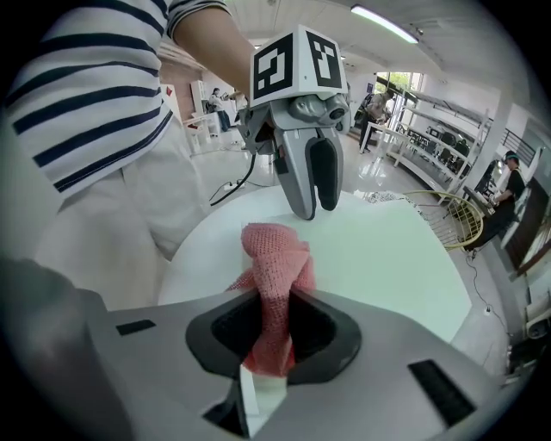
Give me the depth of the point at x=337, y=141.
Approx. 15.0 cm.
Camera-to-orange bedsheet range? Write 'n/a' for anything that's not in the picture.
n/a
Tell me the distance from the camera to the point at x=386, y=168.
Approx. 211.2 cm.
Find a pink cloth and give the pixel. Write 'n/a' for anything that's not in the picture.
x=275, y=259
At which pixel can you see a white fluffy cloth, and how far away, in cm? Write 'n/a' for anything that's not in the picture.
n/a
